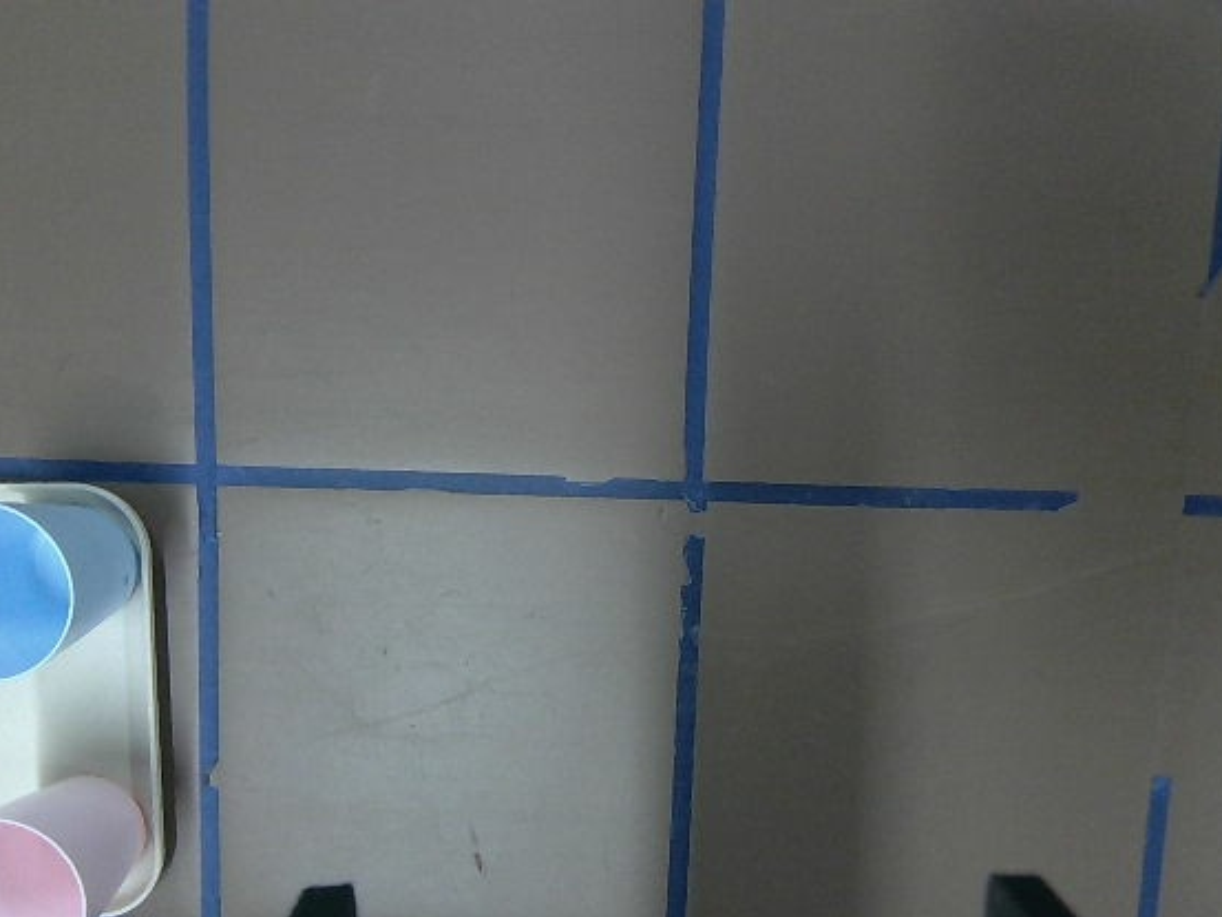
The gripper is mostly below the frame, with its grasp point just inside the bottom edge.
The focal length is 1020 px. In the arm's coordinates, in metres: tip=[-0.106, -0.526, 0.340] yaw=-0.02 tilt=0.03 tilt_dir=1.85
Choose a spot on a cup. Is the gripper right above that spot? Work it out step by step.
Cup: at (14, 884)
Where the gripper would land: (625, 593)
Error right in the picture ≈ -0.288 m
Error up in the picture ≈ -0.124 m
Picture right, in the arm's axes = (cos(yaw), sin(yaw)) = (cos(-0.02), sin(-0.02)) = (1.000, -0.020)
Picture up, in the arm's axes = (-sin(yaw), cos(yaw)) = (0.020, 1.000)
Move = error right × picture right + error up × picture up = -0.288 × (1.000, -0.020) + (-0.124) × (0.020, 1.000) = (-0.290, -0.118) m
New position = tip + move = (-0.106, -0.526) + (-0.290, -0.118) = (-0.396, -0.644) m
Length of the move = √((-0.290)² + (-0.118)²) = 0.313 m
Lined up (within 0.02 m)? 0.313 ≥ 0.02, so no
